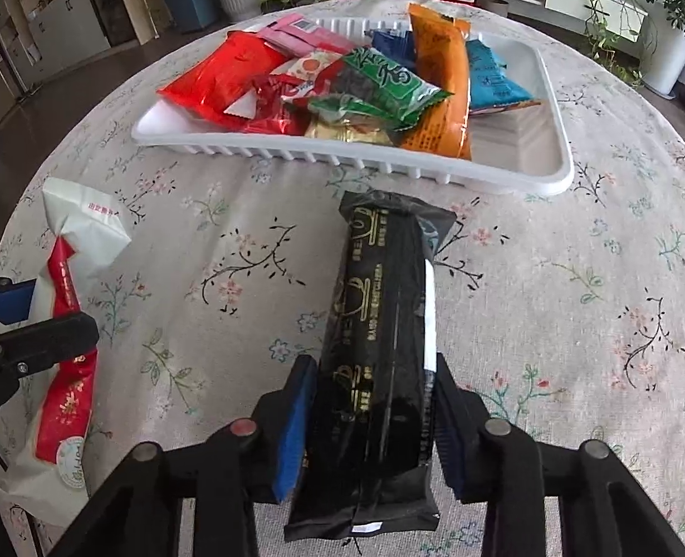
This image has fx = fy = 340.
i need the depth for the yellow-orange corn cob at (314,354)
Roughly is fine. I don't see a yellow-orange corn cob.
From where the camera sits, does point (510,450) lie nearer than the floral cloth at (617,309)? Yes.
From the camera's viewpoint, is point (548,479) closer in than point (314,210)? Yes.
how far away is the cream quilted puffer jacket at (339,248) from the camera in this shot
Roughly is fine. The camera can't see the cream quilted puffer jacket from here.
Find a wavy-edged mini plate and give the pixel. This photo doesn't show any wavy-edged mini plate.
For my depth test, please say which of point (245,27) and point (395,431) is the farther object. Point (245,27).
Give me the depth of the white plastic tray at (557,169). Roughly is fine. 14 centimetres.
